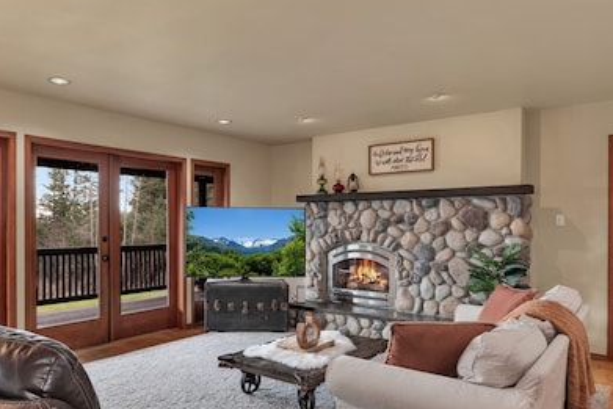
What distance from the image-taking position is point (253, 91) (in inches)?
163

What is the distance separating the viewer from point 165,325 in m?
5.31

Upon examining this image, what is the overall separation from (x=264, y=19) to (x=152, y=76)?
4.22 feet

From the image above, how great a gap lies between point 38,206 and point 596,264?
520 cm

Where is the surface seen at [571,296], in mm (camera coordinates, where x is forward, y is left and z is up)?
(3018, -1551, -564)

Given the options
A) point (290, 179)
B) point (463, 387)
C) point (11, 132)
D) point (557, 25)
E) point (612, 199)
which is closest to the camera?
point (463, 387)

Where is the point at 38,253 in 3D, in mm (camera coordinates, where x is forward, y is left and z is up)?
(4083, 2486, -447)

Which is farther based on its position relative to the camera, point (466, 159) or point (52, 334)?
point (466, 159)

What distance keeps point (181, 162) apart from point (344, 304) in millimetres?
2507

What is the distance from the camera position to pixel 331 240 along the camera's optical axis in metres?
5.76

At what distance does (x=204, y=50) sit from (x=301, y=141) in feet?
11.5

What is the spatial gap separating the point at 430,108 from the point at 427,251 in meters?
1.43

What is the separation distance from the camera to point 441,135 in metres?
5.28

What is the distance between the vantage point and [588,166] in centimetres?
484

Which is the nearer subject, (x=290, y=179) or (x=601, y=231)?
(x=601, y=231)

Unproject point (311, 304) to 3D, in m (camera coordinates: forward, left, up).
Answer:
(5.42, -0.03, -1.16)

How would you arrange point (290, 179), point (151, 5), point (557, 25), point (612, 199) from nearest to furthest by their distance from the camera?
point (151, 5), point (557, 25), point (612, 199), point (290, 179)

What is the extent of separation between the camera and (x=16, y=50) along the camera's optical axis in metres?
2.98

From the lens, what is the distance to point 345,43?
314 centimetres

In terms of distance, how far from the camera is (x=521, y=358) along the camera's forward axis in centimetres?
186

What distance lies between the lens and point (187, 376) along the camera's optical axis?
3.55 metres

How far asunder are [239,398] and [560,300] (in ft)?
6.72
